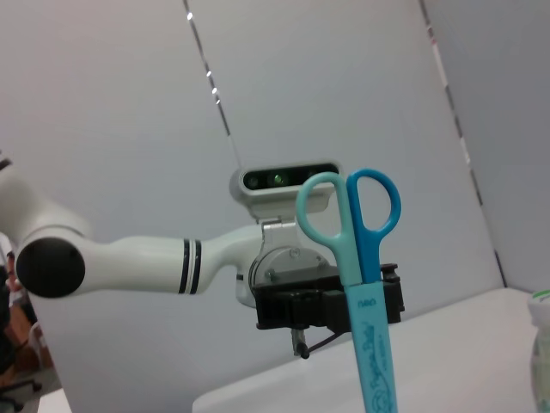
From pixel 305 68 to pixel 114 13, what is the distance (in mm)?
330

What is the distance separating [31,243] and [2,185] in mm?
83

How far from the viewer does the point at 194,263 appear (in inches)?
22.18

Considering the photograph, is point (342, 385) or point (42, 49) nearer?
point (342, 385)

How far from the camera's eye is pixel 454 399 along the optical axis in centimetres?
62.6

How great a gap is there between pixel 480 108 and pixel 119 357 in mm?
735

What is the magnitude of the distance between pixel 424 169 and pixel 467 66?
7.50 inches

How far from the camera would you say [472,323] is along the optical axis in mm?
837

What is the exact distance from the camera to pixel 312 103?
3.014ft

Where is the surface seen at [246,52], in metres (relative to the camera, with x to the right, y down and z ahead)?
(-0.060, -0.267, 0.900)

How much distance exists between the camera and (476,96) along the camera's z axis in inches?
34.15

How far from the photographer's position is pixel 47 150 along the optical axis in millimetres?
851

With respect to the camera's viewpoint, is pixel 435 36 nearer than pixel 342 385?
No

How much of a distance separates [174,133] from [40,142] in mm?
212

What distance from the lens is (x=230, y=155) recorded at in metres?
0.90

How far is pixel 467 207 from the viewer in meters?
0.97

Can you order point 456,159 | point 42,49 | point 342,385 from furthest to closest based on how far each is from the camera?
point 456,159, point 42,49, point 342,385

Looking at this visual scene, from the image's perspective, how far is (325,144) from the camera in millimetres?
924

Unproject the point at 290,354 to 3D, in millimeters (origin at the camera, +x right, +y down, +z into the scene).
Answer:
(18, 262, 931)

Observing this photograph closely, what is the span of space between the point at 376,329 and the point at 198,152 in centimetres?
71.9

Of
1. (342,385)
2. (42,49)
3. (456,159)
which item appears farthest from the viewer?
(456,159)

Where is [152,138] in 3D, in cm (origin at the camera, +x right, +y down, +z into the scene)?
(-21.6, -11.6, 87.8)
